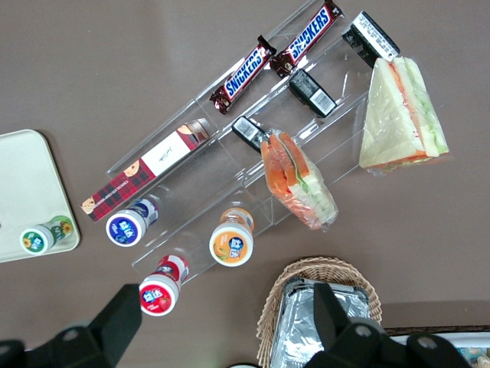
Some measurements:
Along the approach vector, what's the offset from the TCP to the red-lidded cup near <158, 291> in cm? 22
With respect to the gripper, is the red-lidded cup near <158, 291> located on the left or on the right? left
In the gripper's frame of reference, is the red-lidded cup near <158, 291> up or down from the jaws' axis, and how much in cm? down by 12
